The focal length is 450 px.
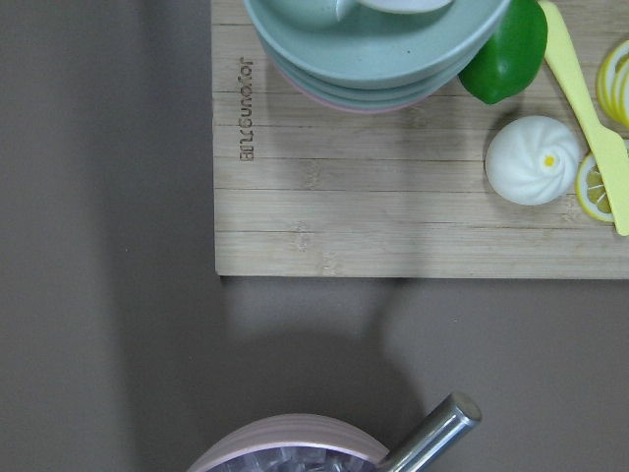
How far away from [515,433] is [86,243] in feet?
1.203

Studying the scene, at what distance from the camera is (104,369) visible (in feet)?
1.174

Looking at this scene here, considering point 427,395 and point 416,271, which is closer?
point 416,271

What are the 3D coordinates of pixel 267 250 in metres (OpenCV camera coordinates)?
(-0.035, 0.011, 0.332)

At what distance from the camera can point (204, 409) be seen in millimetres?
362

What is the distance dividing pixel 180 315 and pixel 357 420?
163 mm

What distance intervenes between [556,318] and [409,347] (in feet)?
0.379

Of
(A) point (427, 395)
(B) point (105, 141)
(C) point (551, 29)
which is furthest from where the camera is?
(A) point (427, 395)

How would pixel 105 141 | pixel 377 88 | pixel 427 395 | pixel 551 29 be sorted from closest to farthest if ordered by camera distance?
pixel 377 88, pixel 551 29, pixel 105 141, pixel 427 395

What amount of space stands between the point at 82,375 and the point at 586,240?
1.304 ft

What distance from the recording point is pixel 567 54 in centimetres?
30.6

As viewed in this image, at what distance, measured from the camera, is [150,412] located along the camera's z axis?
0.363 m

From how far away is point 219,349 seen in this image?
0.355 meters

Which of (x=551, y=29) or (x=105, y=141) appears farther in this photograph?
(x=105, y=141)

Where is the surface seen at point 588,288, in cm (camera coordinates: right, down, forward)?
(20.8, 4.1, 34.7)

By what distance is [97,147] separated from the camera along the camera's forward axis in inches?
13.14

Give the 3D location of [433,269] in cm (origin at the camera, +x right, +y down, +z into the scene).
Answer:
(8.7, 2.6, 33.5)

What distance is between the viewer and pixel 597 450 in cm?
36.5

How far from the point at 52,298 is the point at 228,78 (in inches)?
8.47

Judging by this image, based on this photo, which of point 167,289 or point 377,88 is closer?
point 377,88

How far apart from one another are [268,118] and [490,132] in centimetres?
15.7

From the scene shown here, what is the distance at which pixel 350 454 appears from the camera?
28.6 centimetres

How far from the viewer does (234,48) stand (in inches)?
12.27
